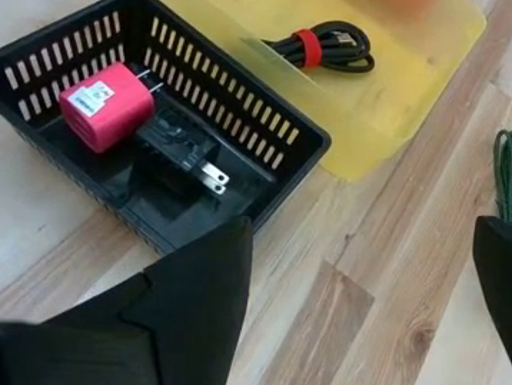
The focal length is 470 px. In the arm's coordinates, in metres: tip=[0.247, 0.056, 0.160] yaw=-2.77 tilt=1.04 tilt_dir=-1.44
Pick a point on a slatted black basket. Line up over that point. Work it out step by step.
Slatted black basket: at (279, 132)
Where the gripper would land: (222, 380)
Offset right in the picture: about 0.009 m
Offset up in the picture: about 0.133 m
Picture right, in the arm's axes = (cos(yaw), sin(yaw)) = (cos(-2.77), sin(-2.77)) = (-0.932, -0.363)
Picture up, in the arm's axes = (-sin(yaw), cos(yaw)) = (0.363, -0.932)
Move = offset right * picture right + offset up * picture up = 0.009 * (-0.932, -0.363) + 0.133 * (0.363, -0.932) = (0.040, -0.127) m
Target = tip + move = (0.247, 0.056) + (0.040, -0.127) = (0.287, -0.071) m
Distance to move = sqrt(0.040^2 + (-0.127)^2) = 0.133 m
Already lined up (within 0.02 m)? 0.133 >= 0.02, so no
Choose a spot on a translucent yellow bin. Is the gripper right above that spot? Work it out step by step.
Translucent yellow bin: at (436, 32)
Where the gripper would land: (222, 380)
Offset right in the picture: about 0.141 m
Offset up in the picture: about 0.281 m
Picture right, in the arm's axes = (cos(yaw), sin(yaw)) = (cos(-2.77), sin(-2.77)) = (-0.932, -0.363)
Picture up, in the arm's axes = (-sin(yaw), cos(yaw)) = (0.363, -0.932)
Move = offset right * picture right + offset up * picture up = 0.141 * (-0.932, -0.363) + 0.281 * (0.363, -0.932) = (-0.029, -0.313) m
Target = tip + move = (0.247, 0.056) + (-0.029, -0.313) = (0.218, -0.257) m
Distance to move = sqrt((-0.029)^2 + (-0.313)^2) = 0.314 m
Lined up (within 0.02 m)? 0.314 >= 0.02, so no
